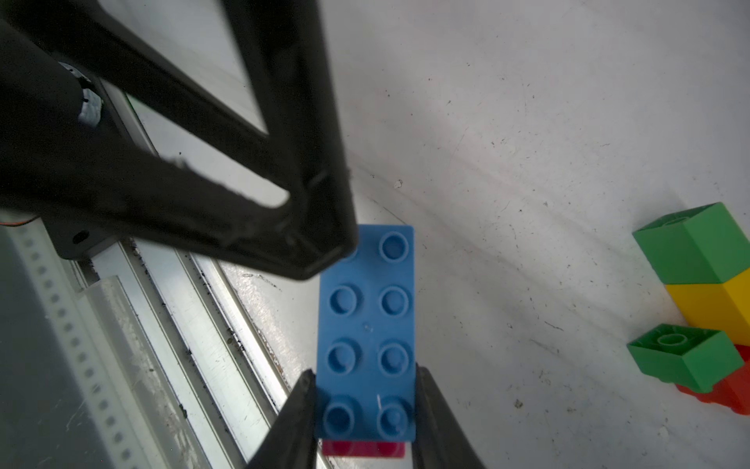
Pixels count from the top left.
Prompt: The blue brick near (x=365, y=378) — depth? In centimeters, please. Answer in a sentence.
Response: In camera coordinates, the blue brick near (x=365, y=378) has a depth of 8 centimeters.

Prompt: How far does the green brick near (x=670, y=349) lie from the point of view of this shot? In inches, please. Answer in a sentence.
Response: The distance from the camera to the green brick near (x=670, y=349) is 6 inches.

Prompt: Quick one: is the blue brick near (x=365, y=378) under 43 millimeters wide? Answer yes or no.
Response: yes

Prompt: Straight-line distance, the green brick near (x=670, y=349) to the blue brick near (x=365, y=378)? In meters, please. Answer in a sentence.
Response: The actual distance between the green brick near (x=670, y=349) and the blue brick near (x=365, y=378) is close to 0.21 meters.

